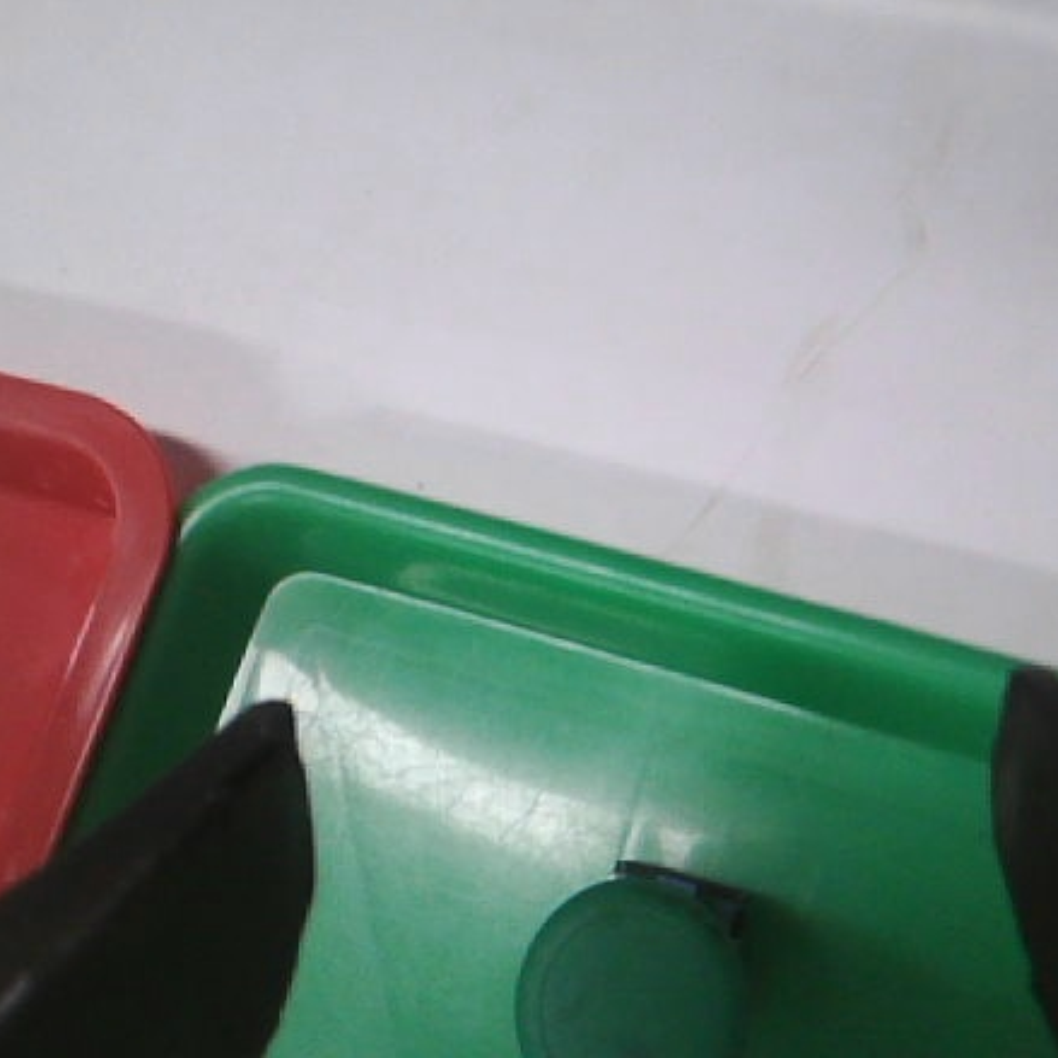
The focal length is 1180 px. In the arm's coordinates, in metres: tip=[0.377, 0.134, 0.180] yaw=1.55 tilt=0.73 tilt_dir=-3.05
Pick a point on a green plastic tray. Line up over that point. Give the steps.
Green plastic tray: pixel (531, 707)
Where the gripper would land: (740, 847)
Error right in the image ≈ -0.048 m
Error up in the image ≈ 0.032 m
Image right, in the arm's axes = (cos(yaw), sin(yaw)) = (cos(1.55), sin(1.55)) = (0.021, 1.000)
Image up, in the arm's axes = (-sin(yaw), cos(yaw)) = (-1.000, 0.021)
Move = error right * image right + error up * image up = -0.048 * (0.021, 1.000) + 0.032 * (-1.000, 0.021) = (-0.033, -0.047) m
New position = tip + move = (0.377, 0.134) + (-0.033, -0.047) = (0.344, 0.087) m
Length of the move = sqrt((-0.033)^2 + (-0.047)^2) = 0.057 m
Lined up already (within 0.02 m)? 0.057 >= 0.02, so no
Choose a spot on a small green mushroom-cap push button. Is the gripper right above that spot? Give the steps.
Small green mushroom-cap push button: pixel (632, 967)
Where the gripper would land: (740, 847)
Error right in the image ≈ -0.015 m
Error up in the image ≈ -0.021 m
Image right, in the arm's axes = (cos(yaw), sin(yaw)) = (cos(1.55), sin(1.55)) = (0.021, 1.000)
Image up, in the arm's axes = (-sin(yaw), cos(yaw)) = (-1.000, 0.021)
Move = error right * image right + error up * image up = -0.015 * (0.021, 1.000) + (-0.021) * (-1.000, 0.021) = (0.021, -0.015) m
New position = tip + move = (0.377, 0.134) + (0.021, -0.015) = (0.398, 0.119) m
Length of the move = sqrt(0.021^2 + (-0.015)^2) = 0.026 m
Lined up (within 0.02 m)? 0.026 >= 0.02, so no
